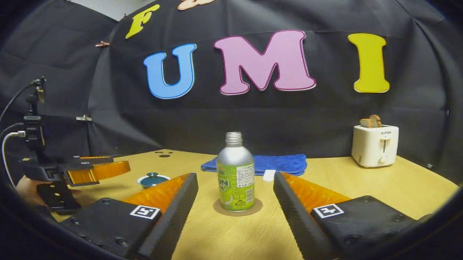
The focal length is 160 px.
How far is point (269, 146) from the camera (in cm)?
62.5
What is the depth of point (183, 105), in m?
0.699
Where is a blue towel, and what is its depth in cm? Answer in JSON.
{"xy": [291, 164], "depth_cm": 49.4}
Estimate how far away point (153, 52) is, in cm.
67.8
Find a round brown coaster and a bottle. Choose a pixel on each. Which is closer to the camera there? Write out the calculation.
Round brown coaster: pixel (218, 208), depth ≈ 28.6 cm
Bottle: pixel (235, 163), depth ≈ 25.4 cm
Depths: 25.4 < 28.6
Closer to the camera: bottle
